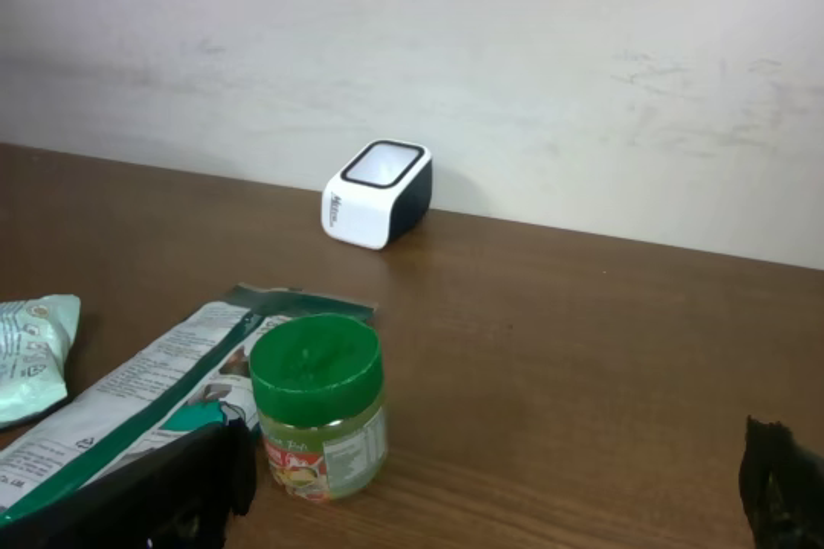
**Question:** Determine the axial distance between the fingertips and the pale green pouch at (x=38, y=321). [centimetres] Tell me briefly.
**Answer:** 20.0 cm more.

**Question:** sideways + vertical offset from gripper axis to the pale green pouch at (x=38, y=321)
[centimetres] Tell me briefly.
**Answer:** Move 28.8 cm to the left and 8.8 cm down.

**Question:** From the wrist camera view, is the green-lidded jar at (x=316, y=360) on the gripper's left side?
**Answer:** yes

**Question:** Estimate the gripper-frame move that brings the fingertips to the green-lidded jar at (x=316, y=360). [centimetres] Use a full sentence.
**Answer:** You'd move 8.6 cm to the left, 7.4 cm down and 13.7 cm forward.

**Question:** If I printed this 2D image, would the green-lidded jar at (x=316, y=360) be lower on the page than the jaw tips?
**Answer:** No.

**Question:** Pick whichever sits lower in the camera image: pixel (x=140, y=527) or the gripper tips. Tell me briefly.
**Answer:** Pixel (x=140, y=527) is lower in the camera image.

